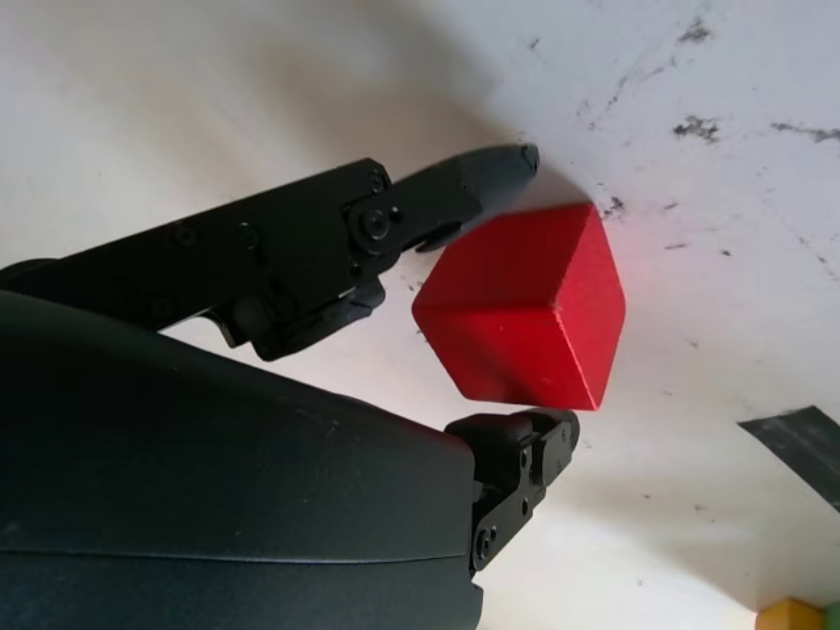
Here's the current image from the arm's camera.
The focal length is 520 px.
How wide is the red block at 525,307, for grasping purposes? It's about 7.0 cm across.
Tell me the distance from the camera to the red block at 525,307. 13.8 cm from the camera.
